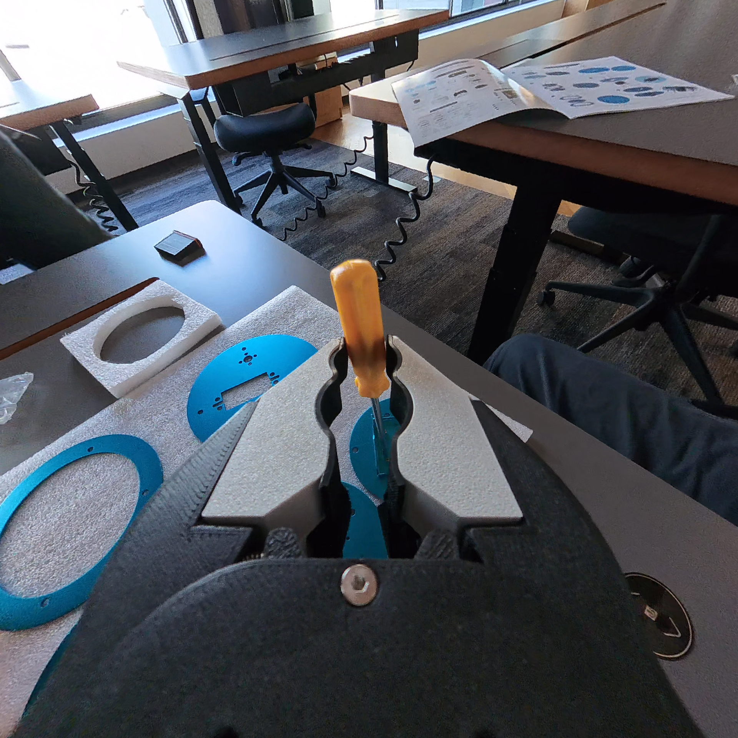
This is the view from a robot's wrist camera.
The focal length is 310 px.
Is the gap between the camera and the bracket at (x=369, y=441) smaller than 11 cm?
no
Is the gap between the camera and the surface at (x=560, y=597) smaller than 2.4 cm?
no
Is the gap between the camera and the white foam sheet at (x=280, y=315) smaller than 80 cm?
yes
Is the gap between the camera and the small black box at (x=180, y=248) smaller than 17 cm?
no
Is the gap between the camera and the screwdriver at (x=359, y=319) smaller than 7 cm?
no
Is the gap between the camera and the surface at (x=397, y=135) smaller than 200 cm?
no
